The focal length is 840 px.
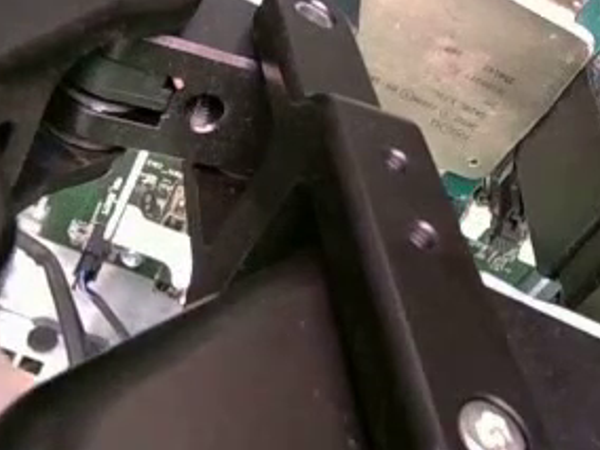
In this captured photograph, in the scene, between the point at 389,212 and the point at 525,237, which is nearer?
the point at 389,212

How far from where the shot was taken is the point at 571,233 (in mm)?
135

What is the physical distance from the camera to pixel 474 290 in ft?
0.259

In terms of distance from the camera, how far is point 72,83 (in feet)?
0.336

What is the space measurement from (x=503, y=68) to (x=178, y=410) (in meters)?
0.103

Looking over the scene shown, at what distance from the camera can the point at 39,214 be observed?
0.264m

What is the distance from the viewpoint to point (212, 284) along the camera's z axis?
0.337 ft

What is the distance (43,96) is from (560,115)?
0.095 metres

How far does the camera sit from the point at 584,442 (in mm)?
80

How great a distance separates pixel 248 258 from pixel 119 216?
10.4 cm

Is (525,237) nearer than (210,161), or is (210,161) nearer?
(210,161)

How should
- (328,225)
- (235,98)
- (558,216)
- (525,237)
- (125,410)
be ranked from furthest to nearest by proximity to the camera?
(525,237) > (558,216) > (235,98) > (328,225) > (125,410)

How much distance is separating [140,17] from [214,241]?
29mm

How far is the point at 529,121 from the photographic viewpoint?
0.508 ft

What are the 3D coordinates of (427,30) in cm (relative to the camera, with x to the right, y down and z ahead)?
(2.2, -3.4, 14.3)

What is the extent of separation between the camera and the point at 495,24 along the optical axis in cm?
14.0

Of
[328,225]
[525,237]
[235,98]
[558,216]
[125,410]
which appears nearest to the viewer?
[125,410]

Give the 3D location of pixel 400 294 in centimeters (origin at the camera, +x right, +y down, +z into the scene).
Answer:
(0.9, 0.6, 7.3)

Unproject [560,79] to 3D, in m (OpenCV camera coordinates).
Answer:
(0.047, -0.026, 0.147)

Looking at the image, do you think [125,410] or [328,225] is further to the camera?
[328,225]

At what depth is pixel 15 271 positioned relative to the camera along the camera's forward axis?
0.301m

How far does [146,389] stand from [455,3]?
0.318ft

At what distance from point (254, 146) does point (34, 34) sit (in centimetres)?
3.6
